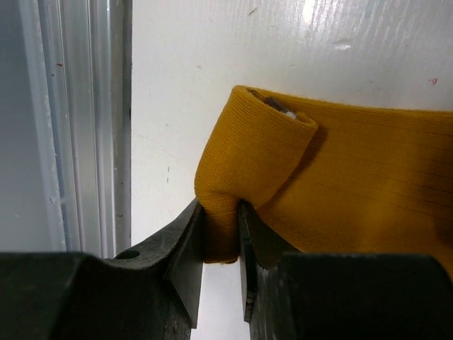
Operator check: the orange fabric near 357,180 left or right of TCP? The orange fabric near 357,180? right.
